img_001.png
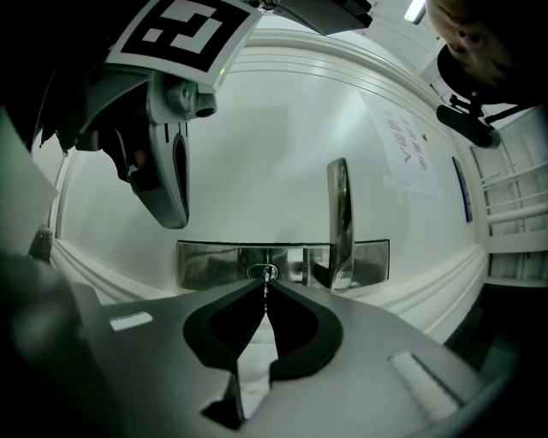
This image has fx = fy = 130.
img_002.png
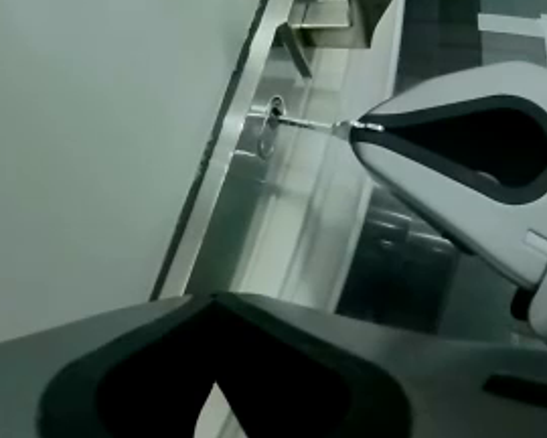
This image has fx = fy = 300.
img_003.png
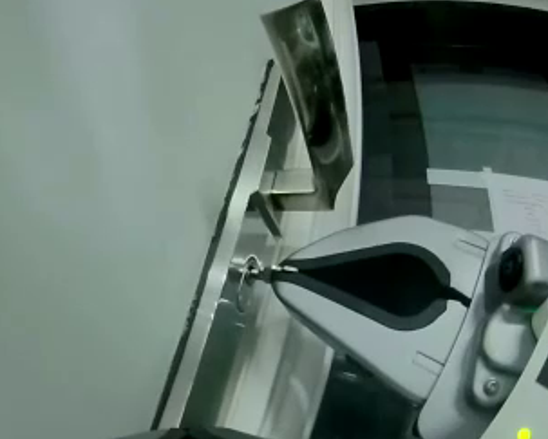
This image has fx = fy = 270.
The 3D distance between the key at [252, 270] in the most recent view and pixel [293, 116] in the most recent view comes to eighteen centimetres.
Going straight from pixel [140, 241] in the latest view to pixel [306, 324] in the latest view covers ten centimetres.
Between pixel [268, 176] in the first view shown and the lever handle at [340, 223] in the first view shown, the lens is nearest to the lever handle at [340, 223] in the first view shown.
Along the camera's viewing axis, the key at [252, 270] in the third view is nineteen centimetres out.
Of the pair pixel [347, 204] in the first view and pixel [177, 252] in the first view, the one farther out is pixel [177, 252] in the first view.
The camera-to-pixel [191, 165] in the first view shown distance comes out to eighteen centimetres.
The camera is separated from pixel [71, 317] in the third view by eight centimetres.
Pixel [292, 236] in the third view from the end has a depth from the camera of seventeen centimetres.
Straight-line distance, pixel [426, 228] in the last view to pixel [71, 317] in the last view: eighteen centimetres.
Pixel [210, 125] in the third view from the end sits twenty centimetres from the camera.
